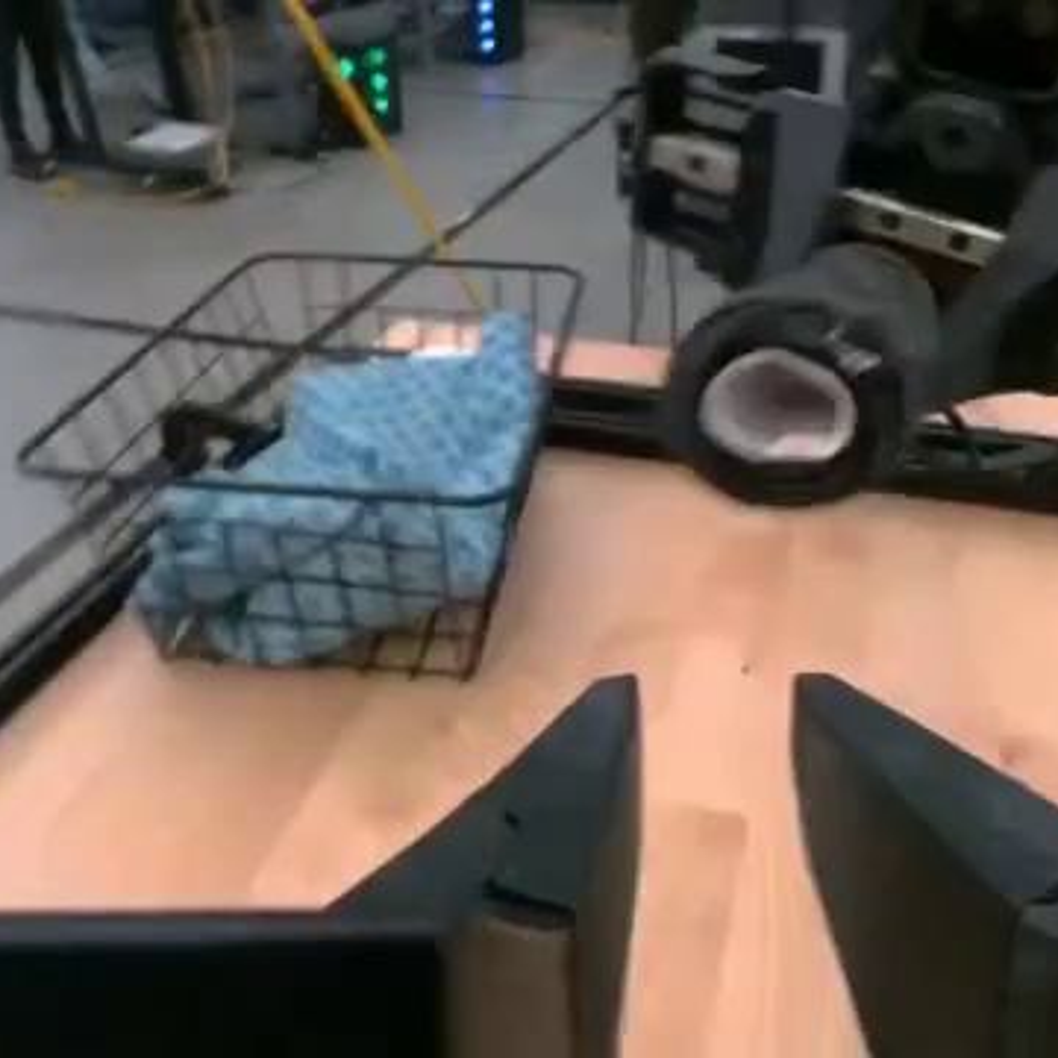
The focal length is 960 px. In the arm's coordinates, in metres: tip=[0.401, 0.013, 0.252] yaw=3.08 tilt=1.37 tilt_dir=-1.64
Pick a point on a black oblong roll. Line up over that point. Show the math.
Black oblong roll: at (794, 362)
Where the gripper would land: below the picture
Error right in the picture: about 0.017 m
Error up in the picture: about 0.067 m
Picture right, in the arm's axes = (cos(yaw), sin(yaw)) = (cos(3.08), sin(3.08)) = (-0.998, 0.062)
Picture up, in the arm's axes = (-sin(yaw), cos(yaw)) = (-0.062, -0.998)
Move = error right * picture right + error up * picture up = 0.017 * (-0.998, 0.062) + 0.067 * (-0.062, -0.998) = (-0.021, -0.066) m
New position = tip + move = (0.401, 0.013) + (-0.021, -0.066) = (0.380, -0.053) m
Length of the move = sqrt((-0.021)^2 + (-0.066)^2) = 0.069 m
Already lined up (within 0.02 m)? 0.069 >= 0.02, so no
